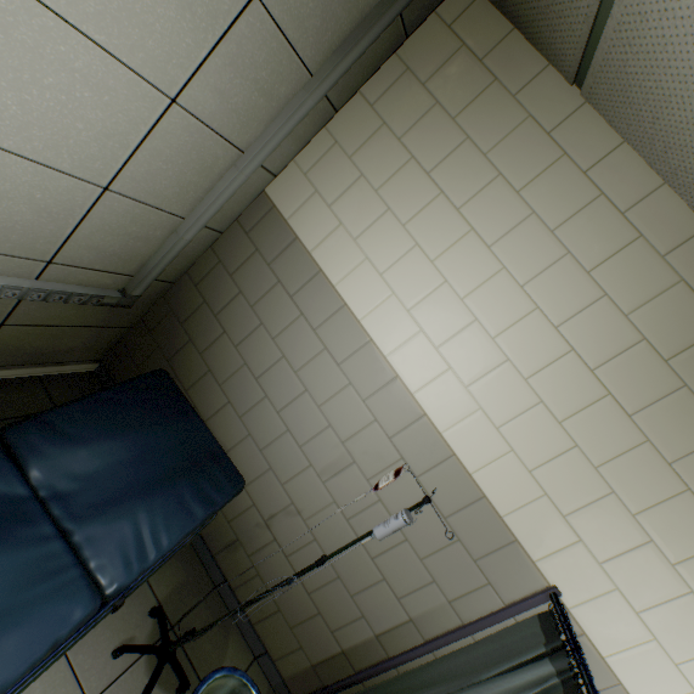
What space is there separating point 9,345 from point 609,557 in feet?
10.8

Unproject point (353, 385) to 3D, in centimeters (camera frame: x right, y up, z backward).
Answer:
(3, -22, -220)

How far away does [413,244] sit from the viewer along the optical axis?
2.07m

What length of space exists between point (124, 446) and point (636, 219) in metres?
2.42

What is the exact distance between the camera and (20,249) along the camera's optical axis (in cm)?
170

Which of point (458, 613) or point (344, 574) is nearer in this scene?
point (458, 613)

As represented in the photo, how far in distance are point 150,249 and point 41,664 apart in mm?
1851

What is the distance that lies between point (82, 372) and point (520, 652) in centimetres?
307

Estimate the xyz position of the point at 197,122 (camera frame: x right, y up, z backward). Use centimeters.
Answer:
(-66, 98, -171)

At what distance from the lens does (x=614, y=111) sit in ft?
5.50

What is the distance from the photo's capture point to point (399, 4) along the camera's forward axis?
178 cm

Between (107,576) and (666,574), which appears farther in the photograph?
(666,574)

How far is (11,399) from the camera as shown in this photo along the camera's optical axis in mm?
2278

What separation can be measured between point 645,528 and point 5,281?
310 centimetres

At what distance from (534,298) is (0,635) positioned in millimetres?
2294

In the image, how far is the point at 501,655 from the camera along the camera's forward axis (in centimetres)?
160

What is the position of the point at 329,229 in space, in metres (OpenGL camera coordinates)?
(-0.10, 0.67, -2.23)

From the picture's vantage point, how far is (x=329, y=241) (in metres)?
2.23

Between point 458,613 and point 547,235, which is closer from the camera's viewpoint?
point 547,235

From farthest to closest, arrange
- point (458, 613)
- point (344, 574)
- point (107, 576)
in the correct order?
point (344, 574) → point (458, 613) → point (107, 576)

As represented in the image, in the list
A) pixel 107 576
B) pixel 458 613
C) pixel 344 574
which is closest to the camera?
pixel 107 576

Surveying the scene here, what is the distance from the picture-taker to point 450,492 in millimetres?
2035

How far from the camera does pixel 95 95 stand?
1.38 metres
